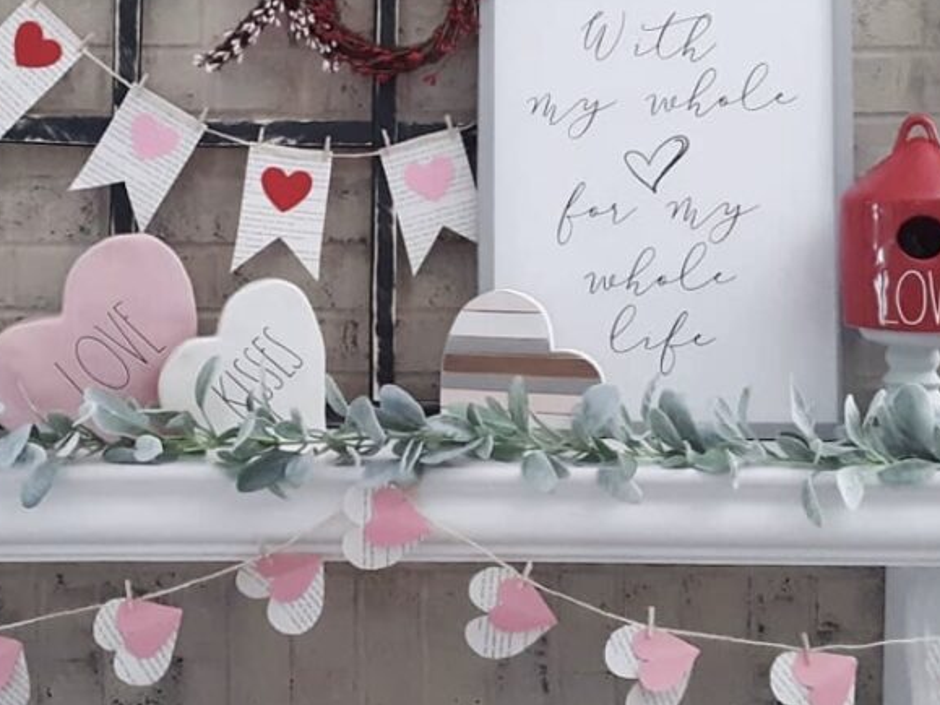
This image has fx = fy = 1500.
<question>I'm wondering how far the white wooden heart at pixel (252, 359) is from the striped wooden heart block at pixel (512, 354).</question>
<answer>1 foot</answer>
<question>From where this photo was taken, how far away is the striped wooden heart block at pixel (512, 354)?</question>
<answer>5 feet</answer>
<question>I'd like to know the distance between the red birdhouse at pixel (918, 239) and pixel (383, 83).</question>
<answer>2 feet</answer>
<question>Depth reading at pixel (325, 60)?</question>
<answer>6 feet</answer>
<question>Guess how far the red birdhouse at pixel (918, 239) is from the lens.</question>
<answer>5 feet</answer>
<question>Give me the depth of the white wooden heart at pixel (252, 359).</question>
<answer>5 feet</answer>
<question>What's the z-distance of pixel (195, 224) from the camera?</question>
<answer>6 feet</answer>
